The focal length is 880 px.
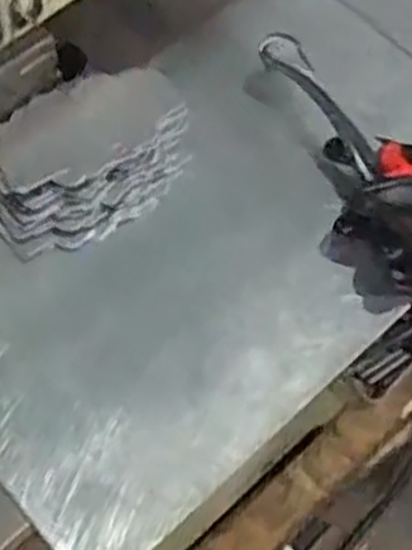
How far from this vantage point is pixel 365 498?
1.339 m

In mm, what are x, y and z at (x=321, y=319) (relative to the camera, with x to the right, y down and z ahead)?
(71, 27, 541)

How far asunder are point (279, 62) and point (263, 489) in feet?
2.653

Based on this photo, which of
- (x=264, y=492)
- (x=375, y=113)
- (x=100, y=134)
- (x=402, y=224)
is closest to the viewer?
(x=402, y=224)

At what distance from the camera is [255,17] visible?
2.145ft

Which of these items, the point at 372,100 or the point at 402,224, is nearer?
the point at 402,224

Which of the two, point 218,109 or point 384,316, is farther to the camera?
point 218,109

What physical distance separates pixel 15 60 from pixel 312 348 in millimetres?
259

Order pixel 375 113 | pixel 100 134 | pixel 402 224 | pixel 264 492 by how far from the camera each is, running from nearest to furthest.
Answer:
pixel 402 224 → pixel 100 134 → pixel 375 113 → pixel 264 492

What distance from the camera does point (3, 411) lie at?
0.521 metres

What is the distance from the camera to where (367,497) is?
1.339 metres

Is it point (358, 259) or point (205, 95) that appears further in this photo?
point (205, 95)

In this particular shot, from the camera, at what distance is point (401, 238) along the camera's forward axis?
0.525 metres

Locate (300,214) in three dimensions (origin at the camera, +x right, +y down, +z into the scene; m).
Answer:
(0.063, -0.041, 0.585)

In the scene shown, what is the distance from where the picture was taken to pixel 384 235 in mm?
531

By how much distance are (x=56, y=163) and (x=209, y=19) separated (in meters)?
0.181

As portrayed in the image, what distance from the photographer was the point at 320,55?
25.44 inches

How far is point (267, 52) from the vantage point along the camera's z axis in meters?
0.601

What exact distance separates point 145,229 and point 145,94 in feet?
0.293

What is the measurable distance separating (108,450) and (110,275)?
4.63 inches

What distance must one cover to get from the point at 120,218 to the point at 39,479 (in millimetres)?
172

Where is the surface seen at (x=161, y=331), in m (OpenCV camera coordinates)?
(-0.028, 0.036, 0.555)

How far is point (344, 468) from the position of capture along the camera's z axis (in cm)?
126.8
